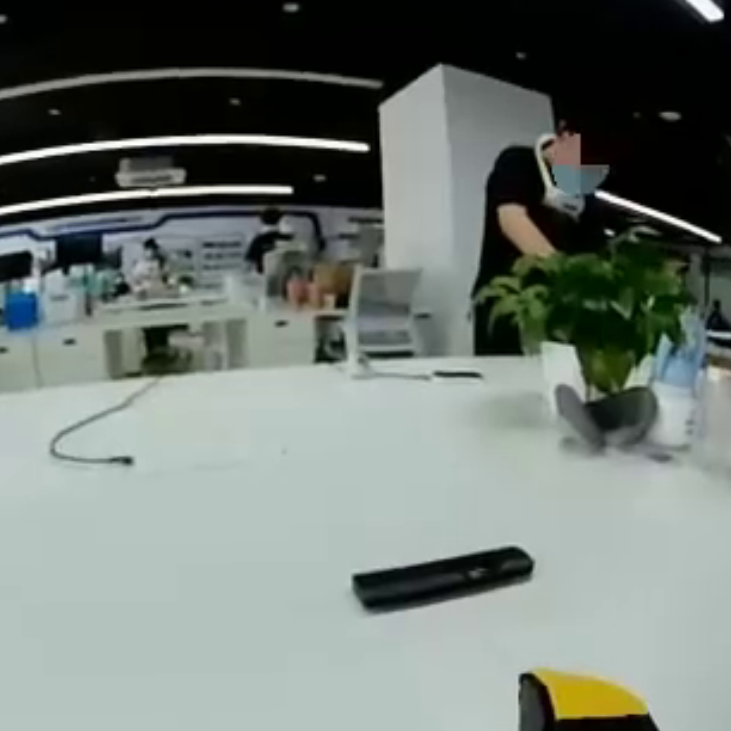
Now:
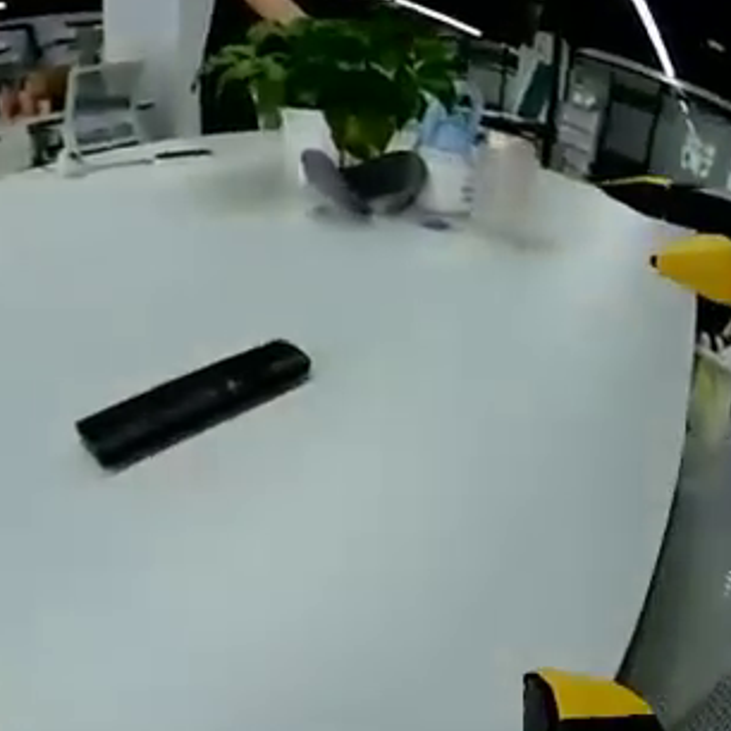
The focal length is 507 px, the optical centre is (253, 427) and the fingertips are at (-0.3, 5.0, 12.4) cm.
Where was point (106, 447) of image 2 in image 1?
[373, 596]
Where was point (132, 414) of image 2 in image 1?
[396, 577]
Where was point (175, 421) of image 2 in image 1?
[427, 589]
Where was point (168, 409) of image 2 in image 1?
[423, 579]
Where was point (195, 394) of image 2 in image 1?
[445, 574]
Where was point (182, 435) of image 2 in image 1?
[431, 600]
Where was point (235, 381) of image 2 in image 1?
[477, 569]
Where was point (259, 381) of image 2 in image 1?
[494, 572]
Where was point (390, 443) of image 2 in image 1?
[581, 632]
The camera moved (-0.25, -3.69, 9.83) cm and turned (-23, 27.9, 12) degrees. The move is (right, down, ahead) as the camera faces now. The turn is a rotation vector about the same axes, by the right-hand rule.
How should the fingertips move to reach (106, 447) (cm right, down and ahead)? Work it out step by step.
Same point in image 1: (373, 596)
Lens distortion: too large to triangulate
Depth ≈ 26.2 cm
Right of the camera ≈ -7.8 cm
Down from the camera ≈ 1.1 cm
From the fingertips = (right, down, depth) - fingertips = (-7.8, 1.1, 26.2) - (-0.3, 5.0, 12.4) = (-7.5, -3.9, 13.8) cm
Would the fingertips close on that exact spot? no
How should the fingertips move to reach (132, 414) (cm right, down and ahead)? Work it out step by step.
Same point in image 1: (396, 577)
Lens distortion: too large to triangulate
Depth ≈ 28.2 cm
Right of the camera = (x - centre x) · depth / focal length = (132 - 253) · 28.2 / 507 = -6.7 cm
Down from the camera = (y - centre y) · depth / focal length = (414 - 427) · 28.2 / 507 = -0.7 cm
From the fingertips = (right, down, depth) - fingertips = (-6.7, -0.7, 28.2) - (-0.3, 5.0, 12.4) = (-6.4, -5.7, 15.8) cm
Would the fingertips close on that exact spot? no
